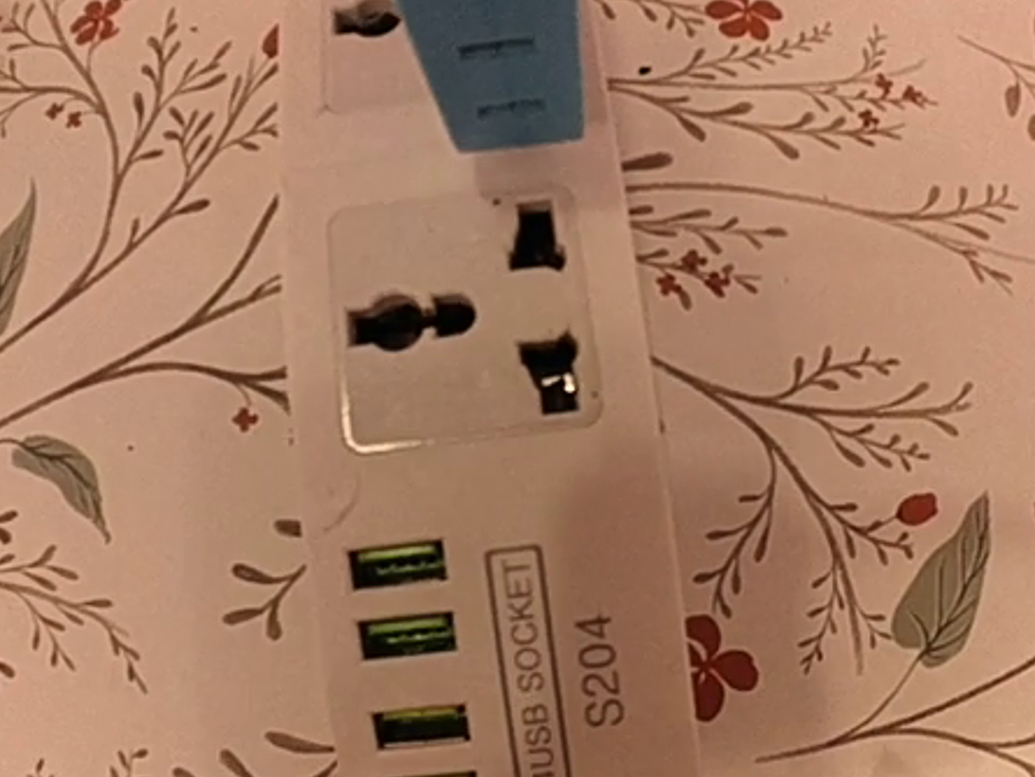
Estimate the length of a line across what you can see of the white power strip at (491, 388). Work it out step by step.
Real size ≈ 4.8 cm
Edge pixels: (293, 412), (649, 370)
Size in the image = √((649 − 293)² + (412 − 370)²) = 358 px
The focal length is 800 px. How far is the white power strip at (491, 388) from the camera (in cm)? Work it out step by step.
Distance = focal length × real size ÷ size in the image = 800 × 4.8 ÷ 358 = 10.7 cm
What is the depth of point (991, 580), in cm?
13.6
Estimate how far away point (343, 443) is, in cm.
10.1
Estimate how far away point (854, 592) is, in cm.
13.4
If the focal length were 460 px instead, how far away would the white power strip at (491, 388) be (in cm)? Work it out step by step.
Distance = focal length × real size ÷ size in the image = 460 × 4.8 ÷ 358 = 6.2 cm
